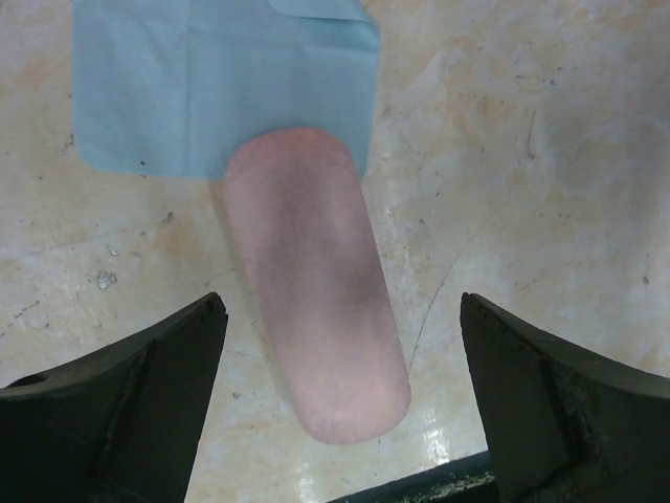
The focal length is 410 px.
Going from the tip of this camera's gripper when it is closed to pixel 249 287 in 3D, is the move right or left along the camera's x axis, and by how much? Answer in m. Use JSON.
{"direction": "left", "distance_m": 0.048}

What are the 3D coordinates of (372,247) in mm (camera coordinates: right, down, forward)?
(15, -2, 193)

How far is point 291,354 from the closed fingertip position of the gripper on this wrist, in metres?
0.058

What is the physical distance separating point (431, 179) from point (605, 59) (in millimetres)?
120

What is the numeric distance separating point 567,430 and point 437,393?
6.98 inches

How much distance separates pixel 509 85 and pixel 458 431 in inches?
8.09

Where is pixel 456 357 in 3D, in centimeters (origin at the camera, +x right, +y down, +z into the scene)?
(7.0, 6.3, 24.4)

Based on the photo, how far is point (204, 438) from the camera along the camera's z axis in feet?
0.734

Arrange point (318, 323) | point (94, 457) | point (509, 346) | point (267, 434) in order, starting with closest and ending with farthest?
point (94, 457) → point (509, 346) → point (318, 323) → point (267, 434)

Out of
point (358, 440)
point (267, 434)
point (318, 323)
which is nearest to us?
point (318, 323)

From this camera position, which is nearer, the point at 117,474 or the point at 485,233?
the point at 117,474

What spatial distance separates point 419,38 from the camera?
0.671ft

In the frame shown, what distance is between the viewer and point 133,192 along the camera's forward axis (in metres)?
0.193

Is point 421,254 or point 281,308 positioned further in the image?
point 421,254

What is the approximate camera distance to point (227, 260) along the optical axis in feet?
0.682

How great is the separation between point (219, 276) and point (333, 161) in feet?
0.272

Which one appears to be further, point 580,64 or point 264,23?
point 580,64

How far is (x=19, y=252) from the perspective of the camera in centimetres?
18.9

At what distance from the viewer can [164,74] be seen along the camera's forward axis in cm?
18.6

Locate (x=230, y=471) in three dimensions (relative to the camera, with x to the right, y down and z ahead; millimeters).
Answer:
(-62, 124, 231)

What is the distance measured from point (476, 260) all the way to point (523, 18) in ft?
0.428

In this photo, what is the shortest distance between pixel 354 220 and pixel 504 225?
0.326ft

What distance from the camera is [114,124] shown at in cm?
18.6

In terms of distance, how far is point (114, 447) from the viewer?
3.09 inches

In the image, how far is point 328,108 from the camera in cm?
20.3

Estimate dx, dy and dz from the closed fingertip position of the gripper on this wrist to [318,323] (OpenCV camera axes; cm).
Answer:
(-1.1, 1.3, 3.7)

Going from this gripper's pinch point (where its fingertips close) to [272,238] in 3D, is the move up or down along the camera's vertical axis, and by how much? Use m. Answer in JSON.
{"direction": "up", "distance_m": 0.025}
